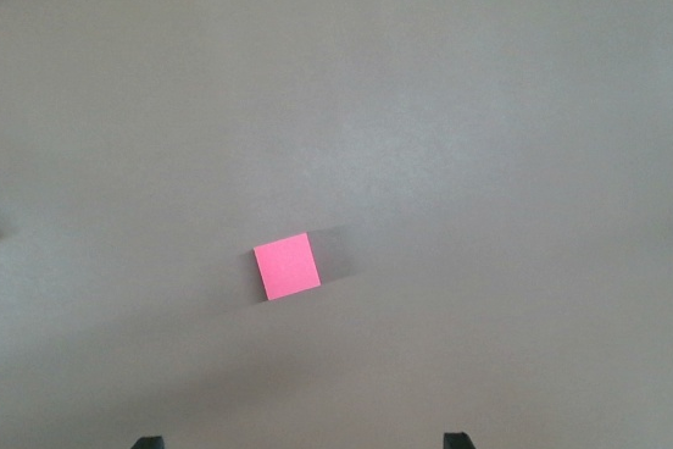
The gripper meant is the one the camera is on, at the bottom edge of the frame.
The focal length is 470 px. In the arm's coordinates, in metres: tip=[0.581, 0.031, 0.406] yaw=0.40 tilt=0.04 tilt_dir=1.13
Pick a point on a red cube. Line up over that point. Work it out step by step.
Red cube: at (285, 267)
Where the gripper would land: (316, 286)
Offset right in the picture ≈ -0.032 m
Offset up in the picture ≈ 0.029 m
Picture right, in the arm's axes = (cos(yaw), sin(yaw)) = (cos(0.40), sin(0.40)) = (0.921, 0.389)
Picture up, in the arm's axes = (-sin(yaw), cos(yaw)) = (-0.389, 0.921)
Move = offset right × picture right + offset up × picture up = -0.032 × (0.921, 0.389) + 0.029 × (-0.389, 0.921) = (-0.041, 0.014) m
Goal = tip + move = (0.581, 0.031) + (-0.041, 0.014) = (0.540, 0.045) m
Distance to move = √((-0.041)² + 0.014²) = 0.043 m
Lined up already (within 0.02 m)? 0.043 ≥ 0.02, so no
